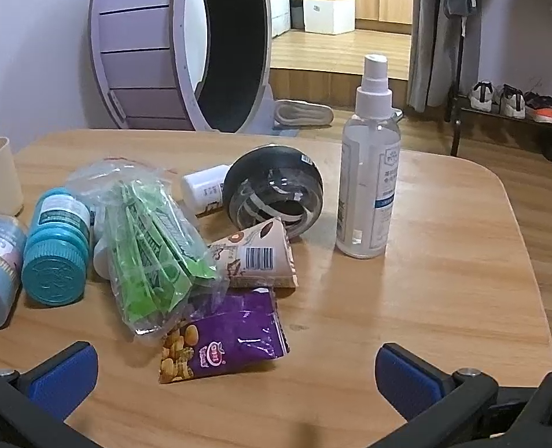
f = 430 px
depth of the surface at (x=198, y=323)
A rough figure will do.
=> Roughly 0.2 meters from the viewpoint.
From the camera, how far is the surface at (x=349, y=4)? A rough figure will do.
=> Roughly 3.1 meters from the viewpoint.
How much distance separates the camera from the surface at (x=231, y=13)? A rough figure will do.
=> 1.6 meters, roughly.
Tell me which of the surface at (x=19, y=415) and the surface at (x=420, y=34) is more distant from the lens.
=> It's the surface at (x=420, y=34).
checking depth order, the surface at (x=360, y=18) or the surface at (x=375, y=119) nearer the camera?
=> The surface at (x=375, y=119) is nearer.
